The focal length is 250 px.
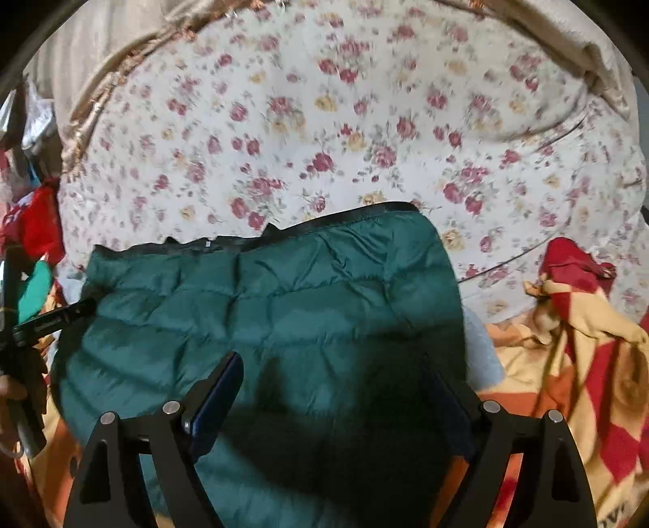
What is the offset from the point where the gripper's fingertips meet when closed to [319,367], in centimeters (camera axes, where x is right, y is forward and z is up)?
(-0.6, 2.0, -1.2)

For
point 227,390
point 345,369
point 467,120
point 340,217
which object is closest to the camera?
point 227,390

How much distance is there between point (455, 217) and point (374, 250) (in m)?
0.152

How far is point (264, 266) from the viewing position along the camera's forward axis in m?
0.190

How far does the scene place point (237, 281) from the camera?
194 mm

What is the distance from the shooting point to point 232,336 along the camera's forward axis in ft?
0.561

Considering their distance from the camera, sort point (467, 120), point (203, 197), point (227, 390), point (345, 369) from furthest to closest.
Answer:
point (203, 197)
point (467, 120)
point (345, 369)
point (227, 390)

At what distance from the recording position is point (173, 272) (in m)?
0.205

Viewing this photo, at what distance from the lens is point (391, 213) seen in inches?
6.74

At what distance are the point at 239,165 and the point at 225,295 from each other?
0.645 feet

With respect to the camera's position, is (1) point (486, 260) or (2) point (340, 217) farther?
(1) point (486, 260)

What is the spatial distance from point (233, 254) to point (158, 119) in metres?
0.338

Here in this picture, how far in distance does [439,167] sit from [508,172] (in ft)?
0.329

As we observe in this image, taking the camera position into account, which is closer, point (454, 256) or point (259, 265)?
point (259, 265)

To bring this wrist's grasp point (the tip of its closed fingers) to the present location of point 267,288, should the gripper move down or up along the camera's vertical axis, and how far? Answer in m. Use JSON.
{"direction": "up", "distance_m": 0.036}

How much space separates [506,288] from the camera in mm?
247

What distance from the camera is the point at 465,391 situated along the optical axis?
0.256 feet

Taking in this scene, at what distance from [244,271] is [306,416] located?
0.399 ft

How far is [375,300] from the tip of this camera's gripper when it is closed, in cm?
5.0

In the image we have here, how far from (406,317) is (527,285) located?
8.63 inches

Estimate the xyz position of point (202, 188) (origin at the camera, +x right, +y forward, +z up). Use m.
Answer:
(-0.177, 0.305, 0.141)

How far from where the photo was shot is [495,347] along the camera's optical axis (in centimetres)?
24.1

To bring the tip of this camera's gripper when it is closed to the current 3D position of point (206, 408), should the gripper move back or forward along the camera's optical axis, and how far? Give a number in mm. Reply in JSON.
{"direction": "back", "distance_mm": 56}

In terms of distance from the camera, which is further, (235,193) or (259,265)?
(235,193)

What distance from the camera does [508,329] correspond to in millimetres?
239

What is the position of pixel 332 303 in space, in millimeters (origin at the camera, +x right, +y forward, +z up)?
(3, 163, -10)

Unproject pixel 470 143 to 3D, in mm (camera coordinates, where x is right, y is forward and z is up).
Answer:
(189, 249, 189)
